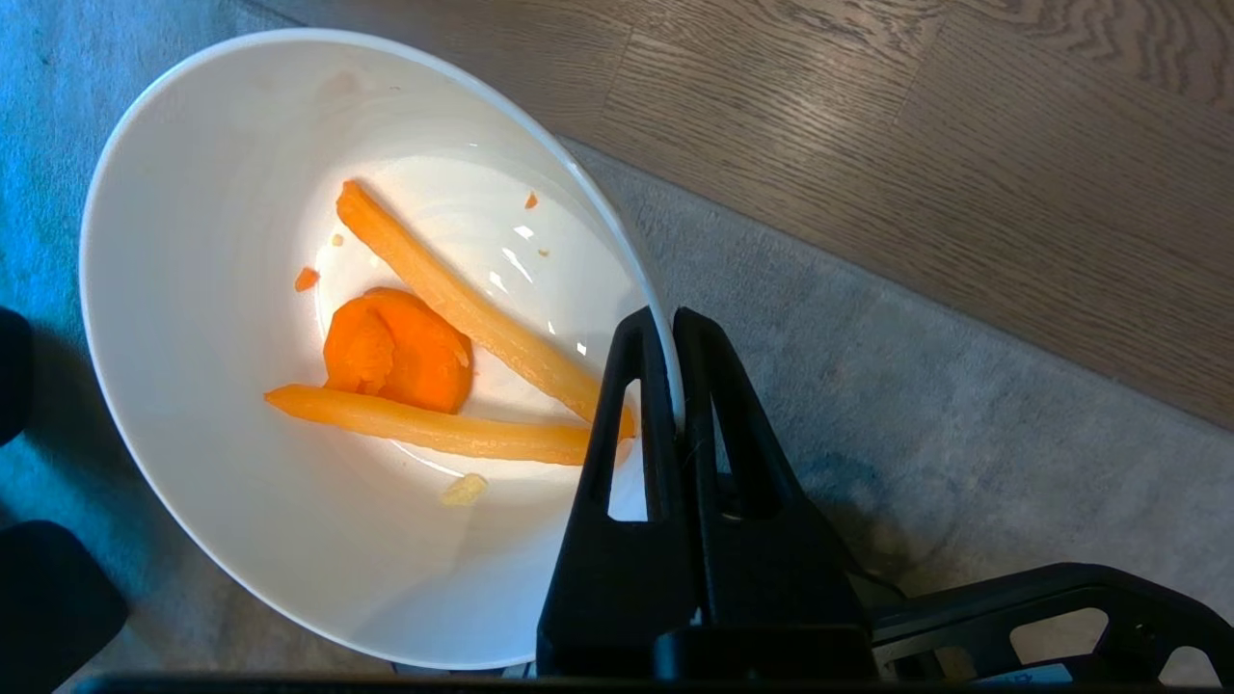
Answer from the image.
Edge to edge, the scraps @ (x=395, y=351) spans 3.5 centimetres.
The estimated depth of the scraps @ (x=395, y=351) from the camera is 14.6 centimetres.
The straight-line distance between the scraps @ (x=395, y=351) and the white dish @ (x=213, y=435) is 4.3 centimetres.
